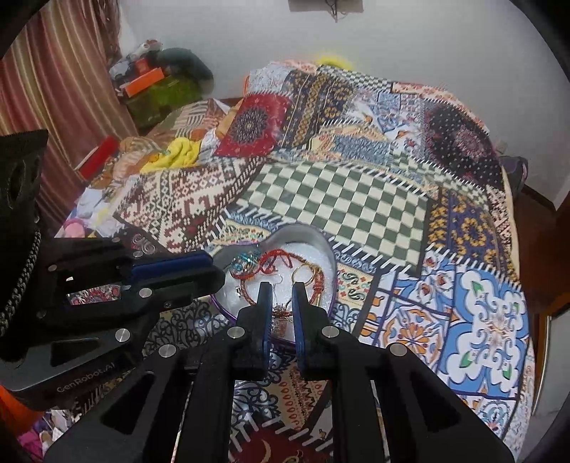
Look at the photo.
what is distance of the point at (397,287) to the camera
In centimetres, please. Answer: 17.0 centimeters.
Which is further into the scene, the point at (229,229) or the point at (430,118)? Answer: The point at (430,118).
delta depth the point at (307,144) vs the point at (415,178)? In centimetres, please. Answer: 19.7 centimeters.
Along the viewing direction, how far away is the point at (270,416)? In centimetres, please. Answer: 11.1 centimeters.
